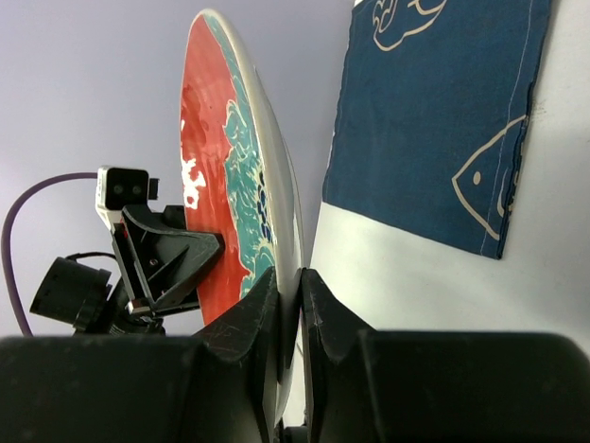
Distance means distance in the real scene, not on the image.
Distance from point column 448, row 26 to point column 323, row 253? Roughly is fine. approximately 42 cm
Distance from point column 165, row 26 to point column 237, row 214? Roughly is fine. approximately 60 cm
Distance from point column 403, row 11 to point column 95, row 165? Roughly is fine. approximately 58 cm
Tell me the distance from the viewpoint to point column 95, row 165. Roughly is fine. approximately 69 cm
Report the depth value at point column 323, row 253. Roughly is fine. approximately 71 cm
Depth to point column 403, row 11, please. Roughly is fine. approximately 51 cm
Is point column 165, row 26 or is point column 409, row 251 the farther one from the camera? point column 165, row 26
